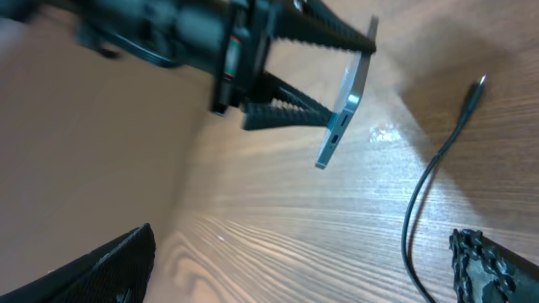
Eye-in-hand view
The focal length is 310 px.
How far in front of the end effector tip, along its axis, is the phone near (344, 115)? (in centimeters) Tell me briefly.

Around 10.8 cm to go.

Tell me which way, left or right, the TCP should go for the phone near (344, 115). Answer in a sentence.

It's right for the phone near (344, 115).

